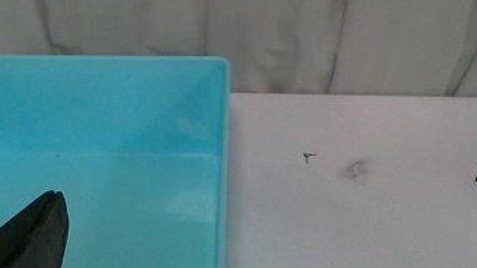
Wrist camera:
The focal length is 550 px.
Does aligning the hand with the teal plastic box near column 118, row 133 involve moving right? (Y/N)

N

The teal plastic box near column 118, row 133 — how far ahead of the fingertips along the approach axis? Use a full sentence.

Along where the gripper points, the separation between its tips and the teal plastic box near column 118, row 133 is 33.2 cm.

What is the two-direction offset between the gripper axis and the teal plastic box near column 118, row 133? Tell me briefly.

Go 11.0 cm to the left and 22.3 cm down.

